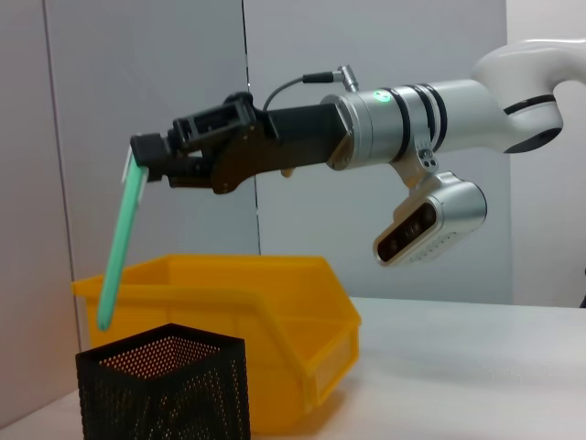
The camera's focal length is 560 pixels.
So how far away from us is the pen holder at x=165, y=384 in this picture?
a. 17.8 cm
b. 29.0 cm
b.

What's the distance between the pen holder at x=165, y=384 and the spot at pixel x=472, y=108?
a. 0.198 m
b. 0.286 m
b.

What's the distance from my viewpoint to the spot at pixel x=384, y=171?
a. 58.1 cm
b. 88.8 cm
b.

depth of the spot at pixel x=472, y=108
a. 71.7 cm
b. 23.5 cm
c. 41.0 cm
c.

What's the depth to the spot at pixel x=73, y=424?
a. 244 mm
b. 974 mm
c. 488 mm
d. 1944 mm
c.

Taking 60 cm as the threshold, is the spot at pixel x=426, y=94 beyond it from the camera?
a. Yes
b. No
b.

